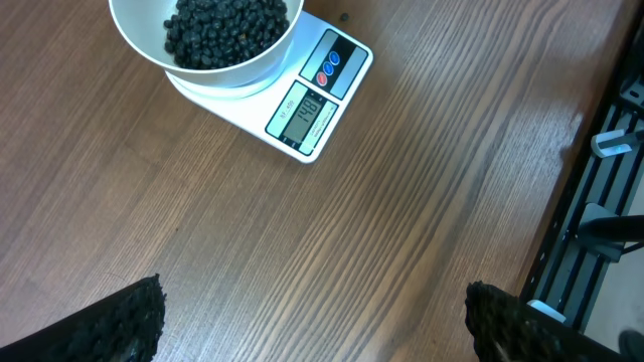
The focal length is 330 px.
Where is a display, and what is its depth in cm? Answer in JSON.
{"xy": [307, 112], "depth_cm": 35.1}
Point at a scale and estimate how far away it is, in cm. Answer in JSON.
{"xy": [287, 107], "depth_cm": 34.6}
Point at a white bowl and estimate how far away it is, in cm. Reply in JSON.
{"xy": [139, 15], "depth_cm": 29.6}
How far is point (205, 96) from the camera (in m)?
0.34
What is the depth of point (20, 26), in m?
0.37
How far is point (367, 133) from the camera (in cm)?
36.9
